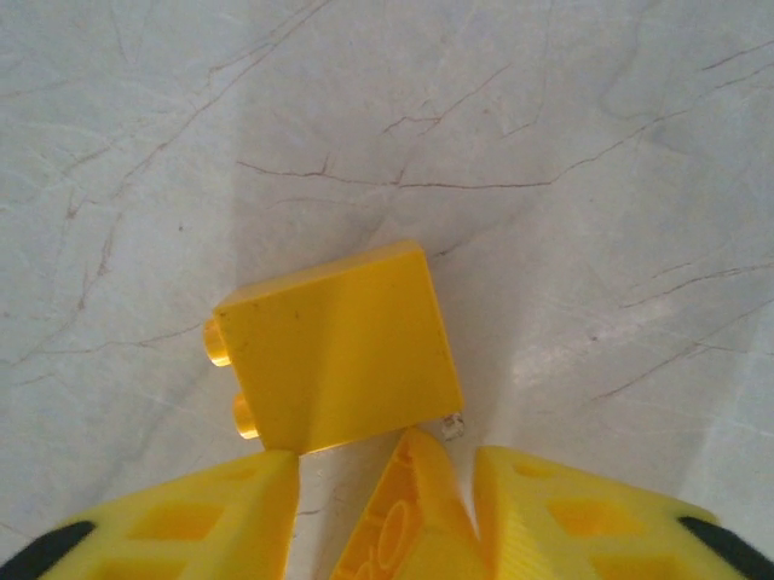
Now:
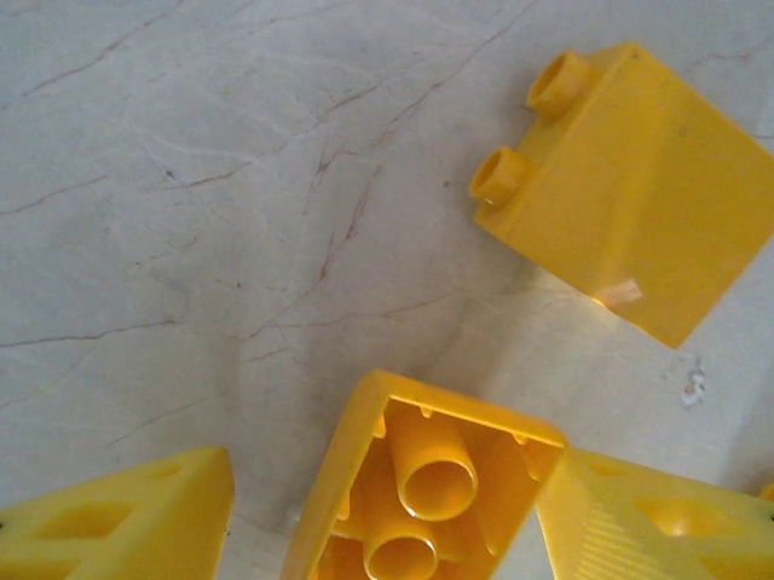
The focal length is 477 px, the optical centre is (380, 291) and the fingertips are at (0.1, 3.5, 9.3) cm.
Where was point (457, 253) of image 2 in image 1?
[199, 289]
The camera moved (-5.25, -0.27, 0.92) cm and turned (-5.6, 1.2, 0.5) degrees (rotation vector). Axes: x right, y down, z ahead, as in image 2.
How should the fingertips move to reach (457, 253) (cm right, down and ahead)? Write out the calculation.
Match in image 1: (199, 289)
Lens distortion: small
With the camera's turn undone = (199, 289) rotated by (5.6, -1.2, -0.5) degrees = (186, 244)
Disparity in x = 186 - 457 = -271 px
Pixels from centre = 186 - 380 = -194 px
Depth = (focal length * move right - pixels from centre * move ahead) / disparity = (477 * (-5.25) - (-194) * 0.92) / (-271) = (-2504.25 - (-178.48)) / (-271) = -2325.77 / (-271) = 8.6 cm
Right of the camera = (x - centre x) * depth / focal length = (457 - 380) * 8.6 / 477 = 1.4 cm
Down from the camera = (y - centre y) * depth / focal length = (253 - 291) * 8.6 / 477 = -0.7 cm
Offset = (right, down, depth) - fingertips = (1.4, -0.7, 8.6) - (0.1, 3.5, 9.3) = (1.3, -4.2, -0.7) cm
Between the fingers? no
